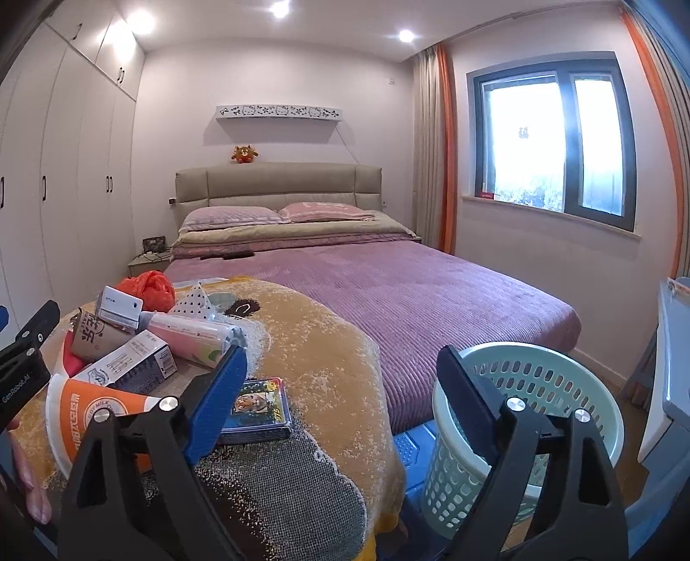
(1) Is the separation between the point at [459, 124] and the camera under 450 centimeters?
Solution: Yes.
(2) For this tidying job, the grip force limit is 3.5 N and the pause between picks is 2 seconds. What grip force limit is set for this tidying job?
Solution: 3.5 N
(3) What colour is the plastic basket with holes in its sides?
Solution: Pale green
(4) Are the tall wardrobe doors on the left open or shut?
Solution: The wardrobe doors are shut.
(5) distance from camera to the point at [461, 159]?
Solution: 211 centimeters.
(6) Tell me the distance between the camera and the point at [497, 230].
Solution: 186 centimeters.
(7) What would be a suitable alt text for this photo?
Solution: A bedroom with a large bed, a cloth-covered surface holding assorted packages, and a plastic basket, seen past black gripper parts.
